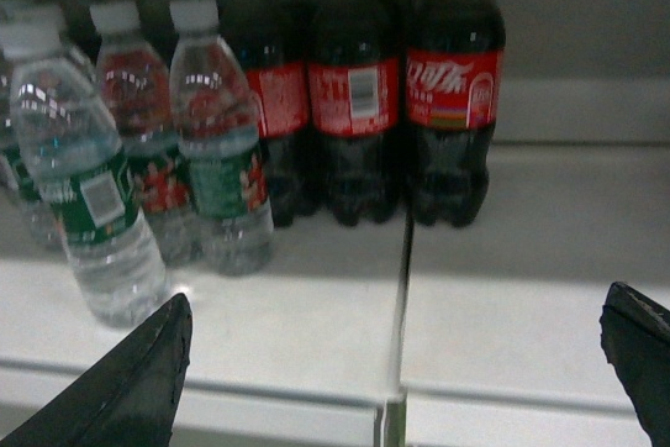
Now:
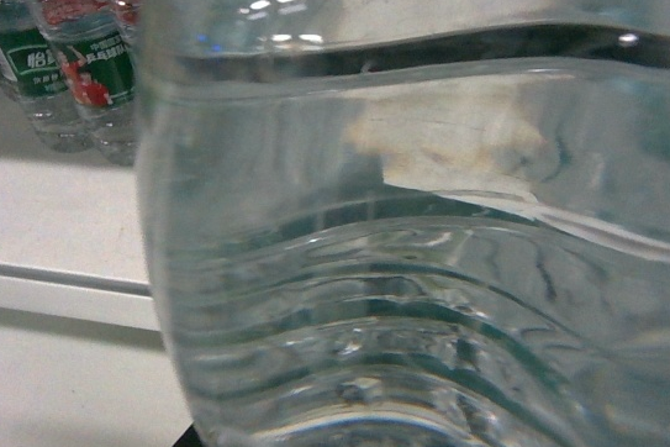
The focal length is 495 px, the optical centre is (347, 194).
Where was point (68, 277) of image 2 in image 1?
[43, 365]
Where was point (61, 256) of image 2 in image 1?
[39, 345]
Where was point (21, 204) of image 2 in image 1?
[9, 299]
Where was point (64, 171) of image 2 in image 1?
[53, 268]
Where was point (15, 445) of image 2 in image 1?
out of view
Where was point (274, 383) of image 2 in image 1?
on the gripper
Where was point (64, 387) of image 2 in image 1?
out of view
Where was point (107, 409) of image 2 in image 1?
out of view
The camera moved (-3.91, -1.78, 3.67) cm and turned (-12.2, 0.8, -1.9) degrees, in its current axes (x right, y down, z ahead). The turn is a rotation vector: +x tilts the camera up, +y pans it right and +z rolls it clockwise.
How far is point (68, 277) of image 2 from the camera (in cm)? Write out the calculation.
In image 1: (43, 365)
Lens distortion: small
Without the rotation = (43, 365) rotated by (12.2, -0.8, 1.9) degrees = (44, 245)
Disparity in y = 245 - 277 = -32 px
Pixels from centre = 245 - 194 = 51 px
Depth = (focal length * move down - pixels from centre * move ahead) / disparity = (495 * (-1.78) - 51 * 3.67) / (-32) = (-881.1 - 187.17) / (-32) = -1068.27 / (-32) = 33.4 cm
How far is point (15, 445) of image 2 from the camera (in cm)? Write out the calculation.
In image 1: out of view, so can't triangulate
Depth by eye: about 50.7 cm
